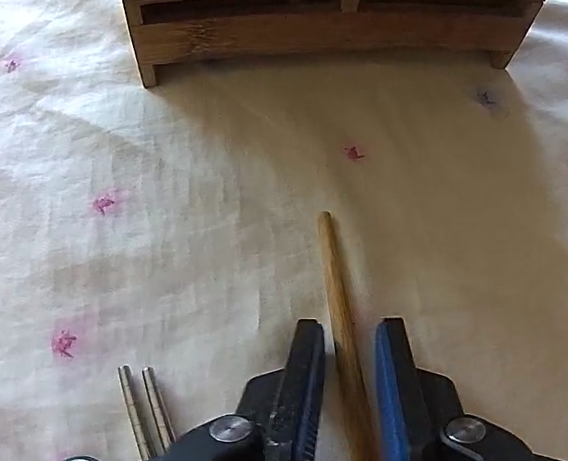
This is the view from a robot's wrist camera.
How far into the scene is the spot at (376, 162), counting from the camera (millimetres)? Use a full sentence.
Along the camera's viewing axis, the spot at (376, 162) is 153 millimetres out.
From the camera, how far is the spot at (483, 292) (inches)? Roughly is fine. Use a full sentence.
The z-distance from the camera to the spot at (483, 292) is 5 inches.
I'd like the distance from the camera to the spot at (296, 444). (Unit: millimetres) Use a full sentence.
The depth of the spot at (296, 444) is 79 millimetres.
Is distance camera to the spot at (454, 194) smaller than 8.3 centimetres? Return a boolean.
False
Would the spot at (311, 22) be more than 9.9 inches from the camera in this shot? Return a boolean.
False
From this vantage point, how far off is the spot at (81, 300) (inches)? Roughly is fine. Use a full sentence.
Measured from the camera, the spot at (81, 300) is 5 inches away.
